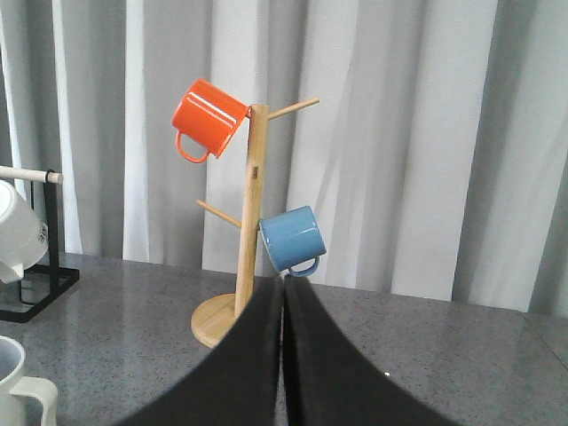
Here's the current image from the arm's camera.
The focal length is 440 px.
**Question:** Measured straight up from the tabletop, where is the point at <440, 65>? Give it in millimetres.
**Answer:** Its height is 353 mm.

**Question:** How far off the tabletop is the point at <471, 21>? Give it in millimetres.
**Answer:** Its height is 412 mm.

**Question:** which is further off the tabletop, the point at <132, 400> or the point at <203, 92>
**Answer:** The point at <203, 92> is higher.

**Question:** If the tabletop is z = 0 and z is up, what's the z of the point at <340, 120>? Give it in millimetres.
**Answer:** It's 266 mm up.

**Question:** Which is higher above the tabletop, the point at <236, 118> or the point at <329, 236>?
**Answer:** The point at <236, 118> is higher.

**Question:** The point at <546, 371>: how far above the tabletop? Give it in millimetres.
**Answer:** It's 0 mm up.

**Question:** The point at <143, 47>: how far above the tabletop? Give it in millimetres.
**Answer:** It's 339 mm up.

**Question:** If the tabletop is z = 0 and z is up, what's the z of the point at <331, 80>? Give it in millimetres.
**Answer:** It's 320 mm up.

